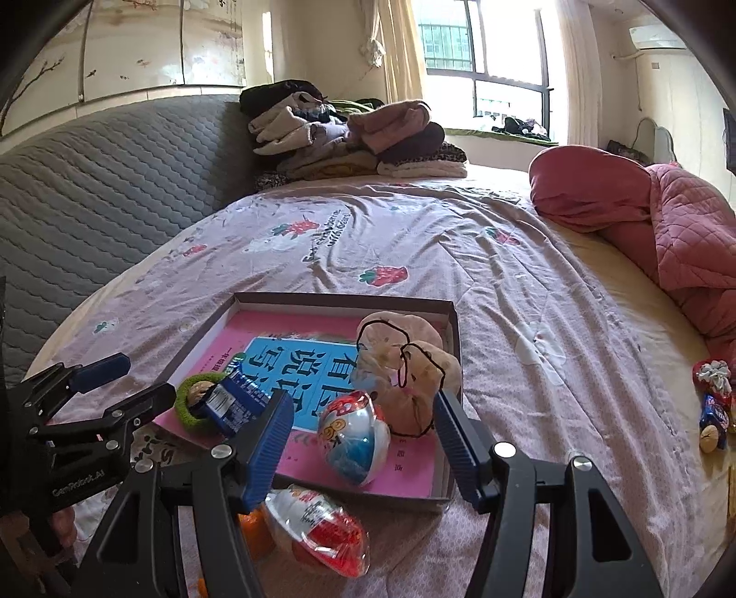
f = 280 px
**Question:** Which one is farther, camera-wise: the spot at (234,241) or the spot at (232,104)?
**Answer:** spot at (232,104)

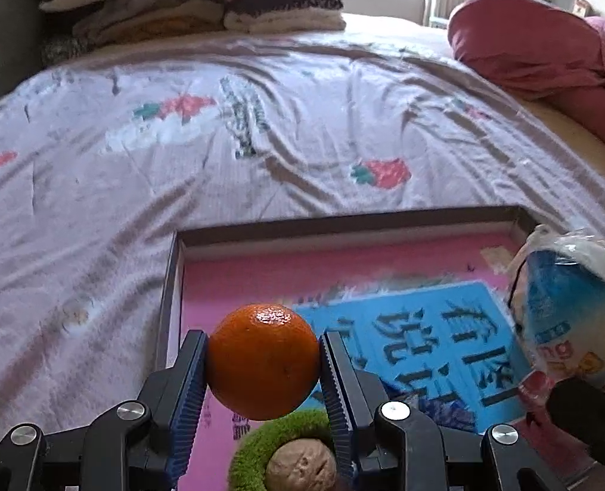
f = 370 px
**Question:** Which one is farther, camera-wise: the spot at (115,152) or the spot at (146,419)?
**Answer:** spot at (115,152)

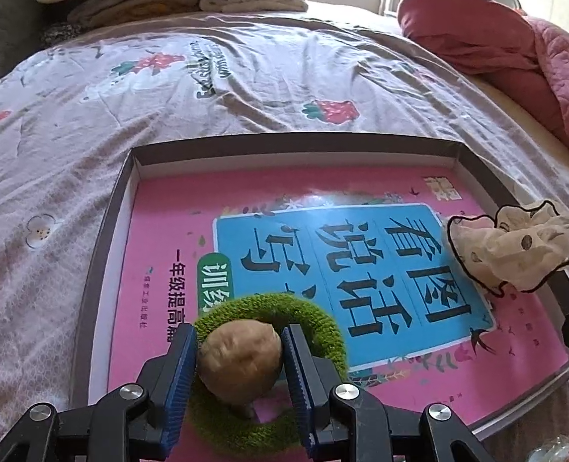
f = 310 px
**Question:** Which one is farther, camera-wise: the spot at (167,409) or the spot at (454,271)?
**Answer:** spot at (454,271)

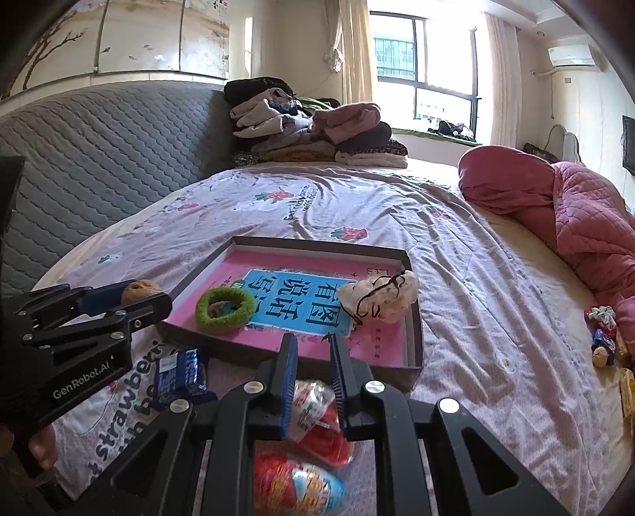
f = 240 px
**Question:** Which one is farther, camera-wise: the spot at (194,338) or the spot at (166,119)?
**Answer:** spot at (166,119)

